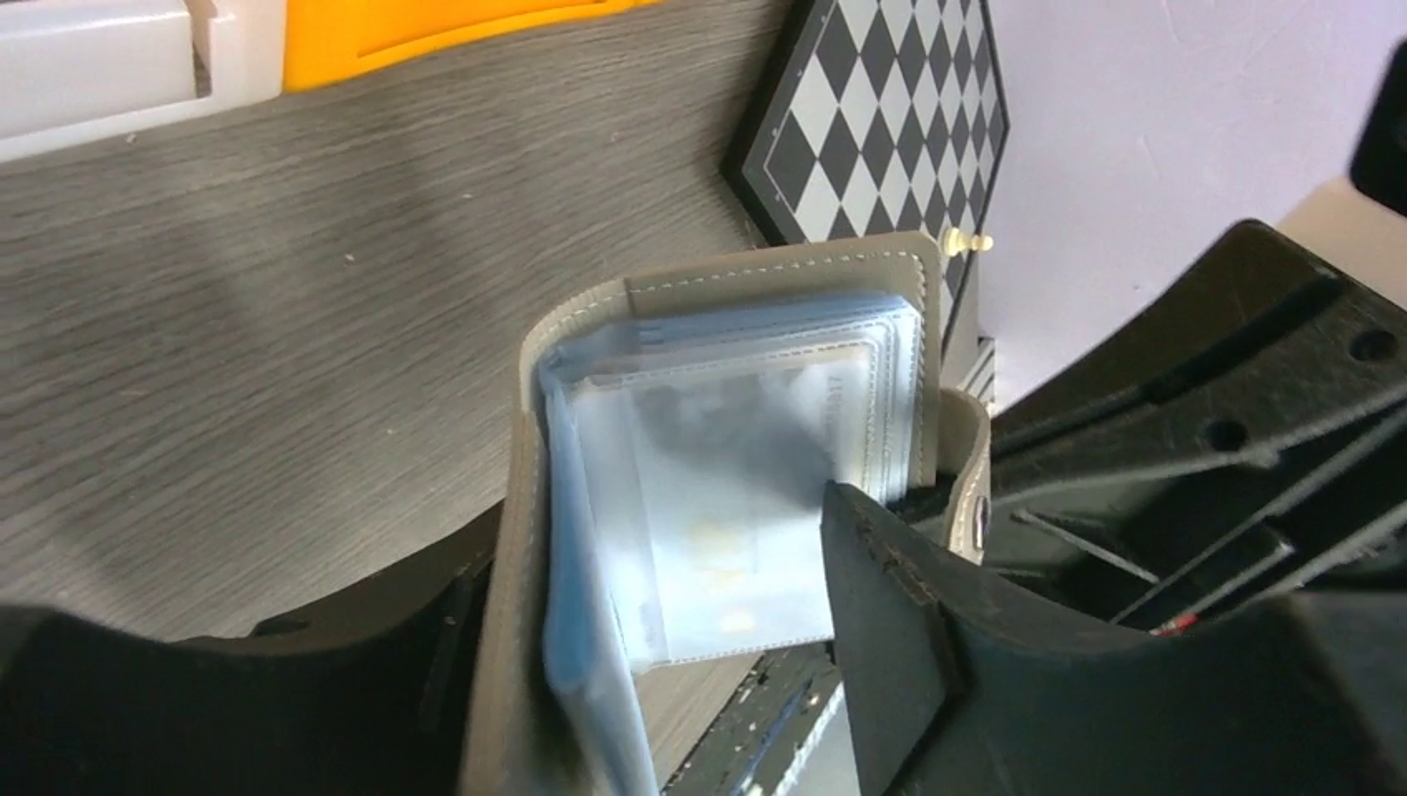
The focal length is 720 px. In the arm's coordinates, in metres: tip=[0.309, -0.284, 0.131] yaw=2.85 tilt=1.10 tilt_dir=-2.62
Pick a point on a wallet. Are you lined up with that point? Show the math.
Wallet: at (525, 758)
Where the gripper would land if it went straight down: (688, 487)
Offset right in the picture ≈ -0.071 m
Offset up in the picture ≈ -0.007 m
Picture right, in the arm's axes = (cos(yaw), sin(yaw)) = (cos(2.85), sin(2.85)) = (-0.958, 0.287)
Picture up, in the arm's axes = (-sin(yaw), cos(yaw)) = (-0.287, -0.958)
Move = offset right × picture right + offset up × picture up = -0.071 × (-0.958, 0.287) + (-0.007) × (-0.287, -0.958) = (0.070, -0.014) m
New position = tip + move = (0.309, -0.284) + (0.070, -0.014) = (0.379, -0.298) m
Distance to move = √(0.070² + (-0.014)²) = 0.071 m
Lined up (within 0.02 m)? 0.071 ≥ 0.02, so no
